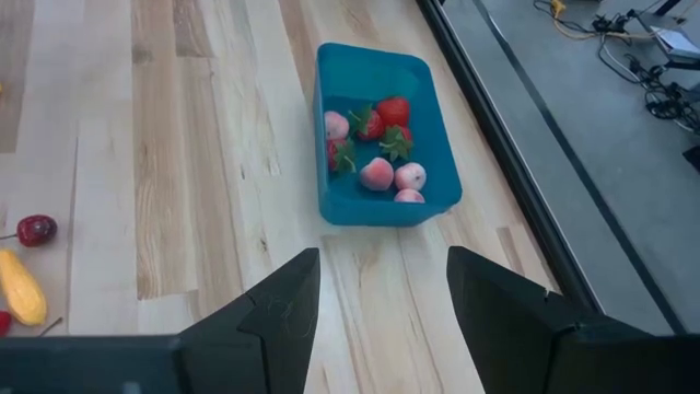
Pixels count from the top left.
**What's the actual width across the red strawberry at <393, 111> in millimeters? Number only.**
35

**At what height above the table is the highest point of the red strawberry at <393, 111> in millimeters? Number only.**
34

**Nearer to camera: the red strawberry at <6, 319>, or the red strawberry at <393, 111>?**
red strawberry at <6, 319>

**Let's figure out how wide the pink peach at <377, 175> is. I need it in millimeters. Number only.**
32

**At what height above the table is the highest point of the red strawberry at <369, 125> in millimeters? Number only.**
27

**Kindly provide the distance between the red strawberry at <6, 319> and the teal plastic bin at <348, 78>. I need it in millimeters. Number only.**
354

